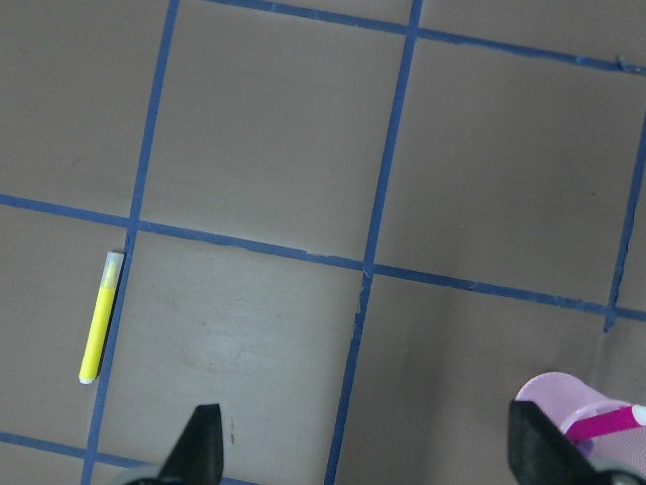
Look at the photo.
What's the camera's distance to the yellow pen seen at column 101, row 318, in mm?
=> approximately 461 mm
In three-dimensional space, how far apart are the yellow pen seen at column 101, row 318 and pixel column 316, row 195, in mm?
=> approximately 245 mm
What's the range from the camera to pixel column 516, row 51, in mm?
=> approximately 464 mm
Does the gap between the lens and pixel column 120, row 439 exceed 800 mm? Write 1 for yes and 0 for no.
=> 0
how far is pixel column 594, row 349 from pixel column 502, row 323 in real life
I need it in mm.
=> approximately 93 mm
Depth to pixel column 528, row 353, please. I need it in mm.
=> approximately 462 mm
